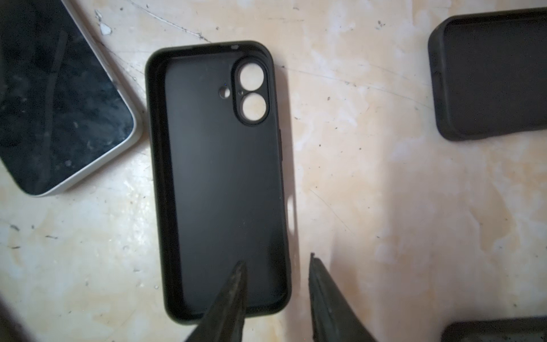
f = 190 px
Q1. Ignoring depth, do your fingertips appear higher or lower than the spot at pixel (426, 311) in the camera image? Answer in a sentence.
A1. The fingertips are higher in the camera image.

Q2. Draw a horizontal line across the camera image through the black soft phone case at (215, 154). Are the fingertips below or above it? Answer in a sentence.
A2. In the camera image, the fingertips are below the black soft phone case at (215, 154).

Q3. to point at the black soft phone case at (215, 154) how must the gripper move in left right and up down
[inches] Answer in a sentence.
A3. The horizontal and vertical correction to target the black soft phone case at (215, 154) is 1.4 inches to the left and 1.6 inches up.

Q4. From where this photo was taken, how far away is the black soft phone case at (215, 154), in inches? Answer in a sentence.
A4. The camera is separated from the black soft phone case at (215, 154) by 4.7 inches.

